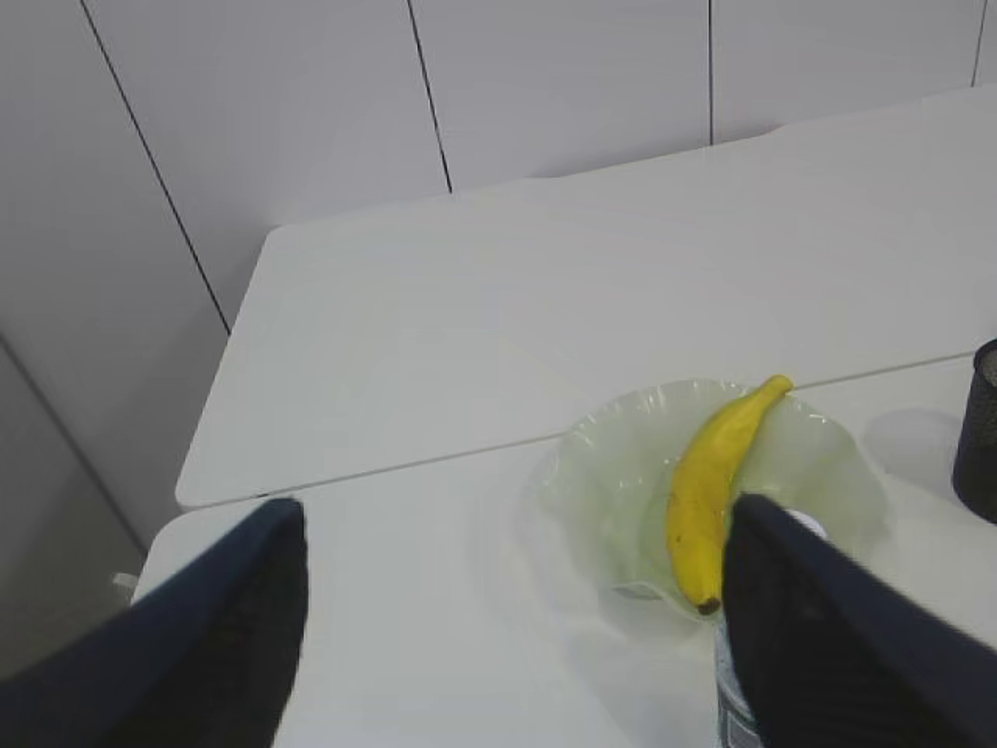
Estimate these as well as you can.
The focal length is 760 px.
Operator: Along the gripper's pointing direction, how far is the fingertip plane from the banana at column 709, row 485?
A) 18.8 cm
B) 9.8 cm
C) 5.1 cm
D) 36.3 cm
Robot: D) 36.3 cm
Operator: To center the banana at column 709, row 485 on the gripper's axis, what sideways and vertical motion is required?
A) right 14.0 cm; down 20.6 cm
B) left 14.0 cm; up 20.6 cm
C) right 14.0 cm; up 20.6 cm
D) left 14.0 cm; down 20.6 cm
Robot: A) right 14.0 cm; down 20.6 cm
